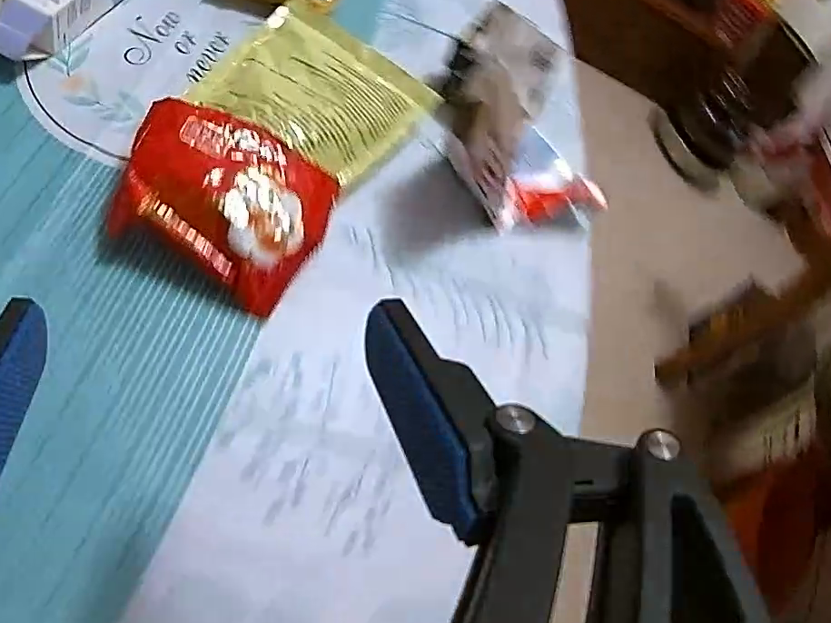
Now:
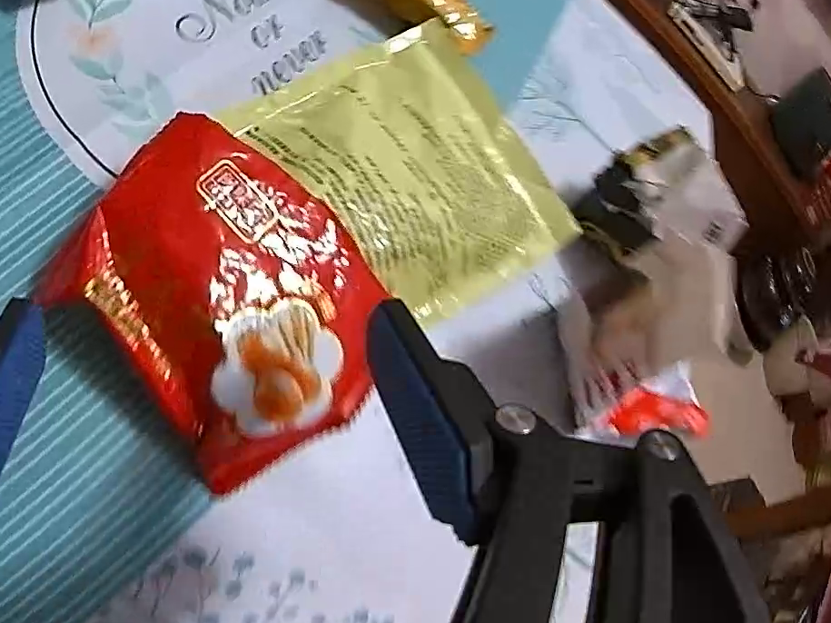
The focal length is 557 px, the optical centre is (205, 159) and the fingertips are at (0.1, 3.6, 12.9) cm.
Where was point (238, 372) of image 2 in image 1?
[243, 228]
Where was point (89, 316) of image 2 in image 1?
[146, 229]
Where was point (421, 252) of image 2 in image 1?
[330, 138]
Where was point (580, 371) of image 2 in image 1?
[476, 185]
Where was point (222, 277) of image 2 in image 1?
[215, 180]
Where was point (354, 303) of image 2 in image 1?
[296, 175]
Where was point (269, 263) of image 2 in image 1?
[239, 165]
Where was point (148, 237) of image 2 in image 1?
[164, 172]
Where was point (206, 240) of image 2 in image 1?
[198, 163]
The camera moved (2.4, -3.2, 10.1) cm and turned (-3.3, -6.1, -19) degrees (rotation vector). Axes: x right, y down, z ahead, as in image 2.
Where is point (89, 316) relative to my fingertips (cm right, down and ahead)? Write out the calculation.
In image 1: (146, 229)
Lens distortion: small
Corrected for the turn = (146, 229) rotated by (3.3, 6.1, 19) degrees = (191, 184)
Parallax in y = 184 - 316 = -132 px
Pixels from centre = 184 - 159 = 25 px
Depth = (focal length * move down - pixels from centre * move ahead) / parallax = (557 * (-3.2) - 25 * 10.1) / (-132) = (-1782.4 - 252.5) / (-132) = -2034.9 / (-132) = 15.4 cm
Right of the camera: about -3.4 cm
Down from the camera: about 4.5 cm
Offset = (right, down, depth) - fingertips = (-3.4, 4.5, 15.4) - (0.1, 3.6, 12.9) = (-3.5, 0.9, 2.5) cm
Between the fingers? no
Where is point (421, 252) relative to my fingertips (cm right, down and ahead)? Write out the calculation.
In image 1: (330, 138)
Lens distortion: too large to triangulate
Depth by eye: about 17.6 cm
Right of the camera: about 7.3 cm
Down from the camera: about 3.1 cm
Offset = (right, down, depth) - fingertips = (7.3, 3.1, 17.6) - (0.1, 3.6, 12.9) = (7.2, -0.5, 4.7) cm
Between the fingers? no
